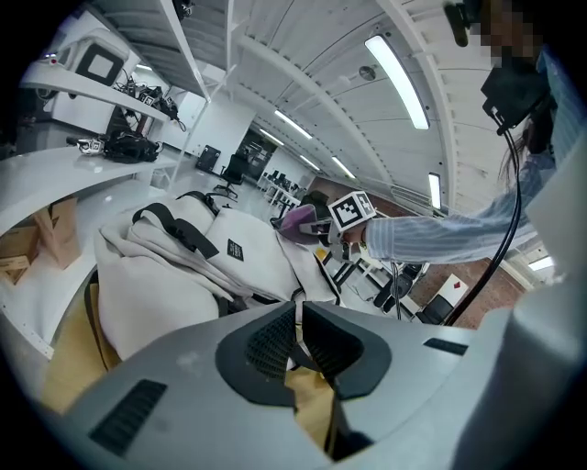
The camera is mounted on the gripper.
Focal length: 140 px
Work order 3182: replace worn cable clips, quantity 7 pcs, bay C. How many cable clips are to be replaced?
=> The work order calls for 7 pcs of cable clips.
Between the surface at (197, 139) and the surface at (215, 173), what's the distance? In cm, please.
=> 138.1 cm
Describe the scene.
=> A wide-angle view from a gripper shows a large, pale bag with black straps in front of its dark jaws. A person's arm reaches in from the right, near a cube with a black-and-white marker. Behind are white shelves, office chairs and a big room with a white ceiling.
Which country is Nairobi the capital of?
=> Kenya
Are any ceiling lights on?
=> Yes, several ceiling lights are on.
dist the backpack at pixel (183, 267) to the surface at (255, 265)? In cm, please.
=> 11.5 cm
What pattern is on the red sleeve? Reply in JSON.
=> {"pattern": "stripes", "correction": "the sleeve is light blue, not red"}
